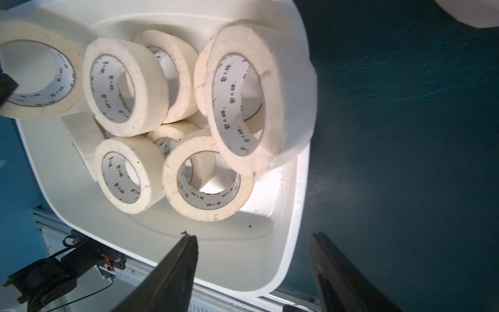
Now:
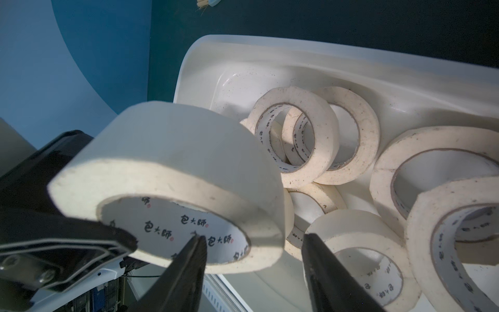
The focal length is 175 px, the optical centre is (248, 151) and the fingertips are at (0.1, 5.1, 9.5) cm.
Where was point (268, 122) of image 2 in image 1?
[109, 84]
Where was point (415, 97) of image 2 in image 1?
[210, 21]
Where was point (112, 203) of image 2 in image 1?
out of view
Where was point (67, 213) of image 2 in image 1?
out of view
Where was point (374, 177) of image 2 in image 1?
[196, 96]
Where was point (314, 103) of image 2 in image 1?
[118, 46]
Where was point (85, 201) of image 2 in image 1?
out of view
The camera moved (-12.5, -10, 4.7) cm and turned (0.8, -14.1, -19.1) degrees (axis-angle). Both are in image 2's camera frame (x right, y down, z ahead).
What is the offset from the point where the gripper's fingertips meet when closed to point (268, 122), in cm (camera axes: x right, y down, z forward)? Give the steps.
Same point in image 1: (109, 84)
Lens distortion: small
Corrected for the turn = (109, 84) rotated by (-0.8, 14.1, 19.1) degrees = (192, 65)
Shift in x = 192 - 268 = -76 px
Pixels from centre = 192 - 248 = -56 px
Depth = (focal length · move right - pixels from centre · move ahead) / shift = (175 · (-12.5) - (-56) · 4.7) / (-76) = (-2187.5 - (-263.2)) / (-76) = -1924.3 / (-76) = 25.3 cm
Right of the camera ≈ 2.9 cm
Down from the camera ≈ -4.0 cm
Offset = (right, down, depth) - fingertips = (2.9, -4.0, 25.3) - (0.1, 5.1, 9.5) = (2.8, -9.1, 15.8) cm
Would closing now pinch that exact spot? no
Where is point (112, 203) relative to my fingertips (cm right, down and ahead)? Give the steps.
Same point in image 1: out of view, so can't triangulate
Estimated depth ≈ 9.8 cm
Right of the camera ≈ -7.7 cm
Down from the camera ≈ 2.7 cm
Offset = (right, down, depth) - fingertips = (-7.7, 2.7, 9.8) - (0.1, 5.1, 9.5) = (-7.8, -2.4, 0.3) cm
Would closing now pinch that exact spot? no
